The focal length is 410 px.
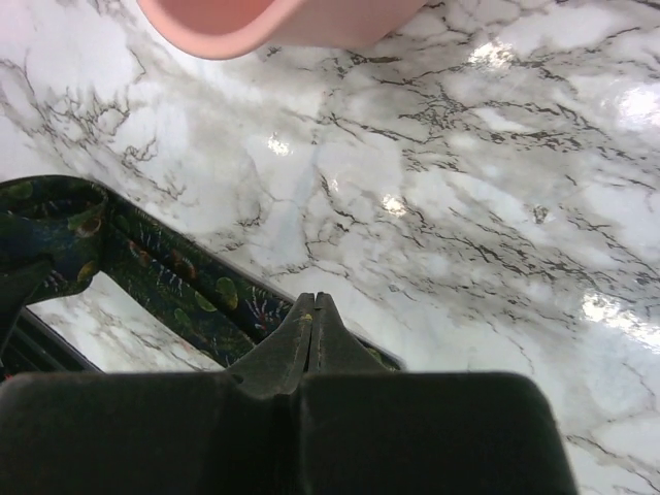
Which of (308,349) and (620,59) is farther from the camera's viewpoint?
(620,59)

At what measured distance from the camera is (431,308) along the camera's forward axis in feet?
0.605

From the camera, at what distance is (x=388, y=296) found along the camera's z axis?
0.192 m

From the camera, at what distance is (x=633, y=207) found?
0.139m

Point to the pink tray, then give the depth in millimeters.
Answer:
[279, 21], 86 millimeters

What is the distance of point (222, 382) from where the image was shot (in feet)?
0.122

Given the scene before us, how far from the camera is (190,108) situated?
21.1 cm

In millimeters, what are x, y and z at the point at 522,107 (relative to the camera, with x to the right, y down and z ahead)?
(68, -51, 144)

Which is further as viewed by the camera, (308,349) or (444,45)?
(444,45)

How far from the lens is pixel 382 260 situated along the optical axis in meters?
0.188

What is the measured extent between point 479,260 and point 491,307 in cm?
2.2

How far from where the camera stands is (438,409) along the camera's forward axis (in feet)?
0.104

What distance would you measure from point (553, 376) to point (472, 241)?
0.219 ft

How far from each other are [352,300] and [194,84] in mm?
136

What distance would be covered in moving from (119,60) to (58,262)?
0.119m

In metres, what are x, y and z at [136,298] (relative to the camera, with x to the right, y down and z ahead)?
(-0.131, 0.033, 0.269)

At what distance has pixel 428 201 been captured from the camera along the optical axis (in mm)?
170

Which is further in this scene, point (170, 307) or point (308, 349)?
point (170, 307)
